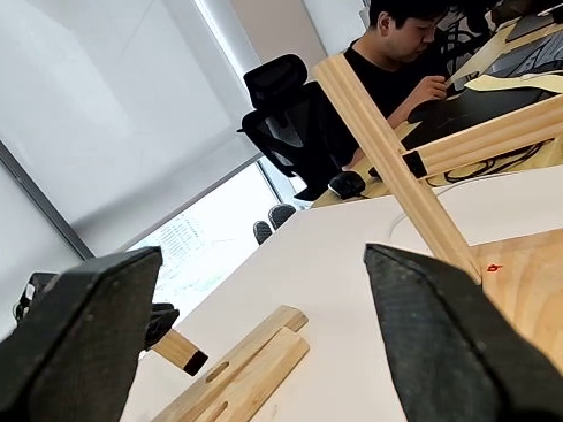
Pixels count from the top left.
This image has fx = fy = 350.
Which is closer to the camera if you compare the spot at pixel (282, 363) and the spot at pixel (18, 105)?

Pretty sure it's the spot at pixel (282, 363).

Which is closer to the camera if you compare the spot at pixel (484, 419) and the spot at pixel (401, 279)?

Pretty sure it's the spot at pixel (484, 419).

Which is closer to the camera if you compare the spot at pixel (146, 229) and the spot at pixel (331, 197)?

Pretty sure it's the spot at pixel (331, 197).

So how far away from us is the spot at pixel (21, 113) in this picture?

Roughly 119.3 centimeters from the viewpoint.

